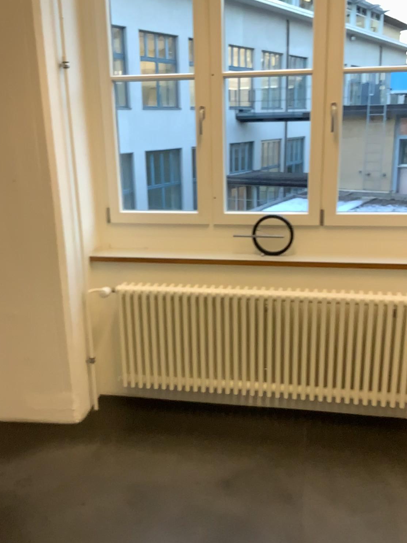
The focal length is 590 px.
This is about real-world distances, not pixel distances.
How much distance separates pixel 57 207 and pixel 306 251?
52.6 inches

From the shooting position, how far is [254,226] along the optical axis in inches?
129

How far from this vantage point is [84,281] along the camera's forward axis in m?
3.40

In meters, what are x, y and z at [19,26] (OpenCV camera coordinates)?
(-0.85, -1.12, 2.74)

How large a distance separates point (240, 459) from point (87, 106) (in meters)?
2.03

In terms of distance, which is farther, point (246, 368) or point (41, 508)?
point (246, 368)

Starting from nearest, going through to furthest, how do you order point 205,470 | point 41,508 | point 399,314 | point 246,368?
point 41,508
point 205,470
point 399,314
point 246,368

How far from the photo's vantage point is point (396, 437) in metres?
3.01

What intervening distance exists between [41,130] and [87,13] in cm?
77

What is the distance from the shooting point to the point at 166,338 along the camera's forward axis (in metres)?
3.22

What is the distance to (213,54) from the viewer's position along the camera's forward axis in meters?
3.05

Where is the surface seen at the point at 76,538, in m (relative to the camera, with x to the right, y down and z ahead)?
(-0.51, 1.07, 2.33)

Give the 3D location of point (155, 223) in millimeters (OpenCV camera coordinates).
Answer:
(-277, -276, 3426)

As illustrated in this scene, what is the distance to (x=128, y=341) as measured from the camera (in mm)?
3284

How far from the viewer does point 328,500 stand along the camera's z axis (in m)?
2.53

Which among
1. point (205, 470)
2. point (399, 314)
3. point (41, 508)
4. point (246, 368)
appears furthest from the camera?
point (246, 368)

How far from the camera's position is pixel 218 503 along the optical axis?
2534 millimetres

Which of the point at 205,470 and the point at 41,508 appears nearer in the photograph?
the point at 41,508

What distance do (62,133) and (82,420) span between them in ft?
5.09

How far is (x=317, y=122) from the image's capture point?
305 centimetres

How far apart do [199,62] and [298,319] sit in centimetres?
143

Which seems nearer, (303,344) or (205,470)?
(205,470)

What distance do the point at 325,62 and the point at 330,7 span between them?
26cm
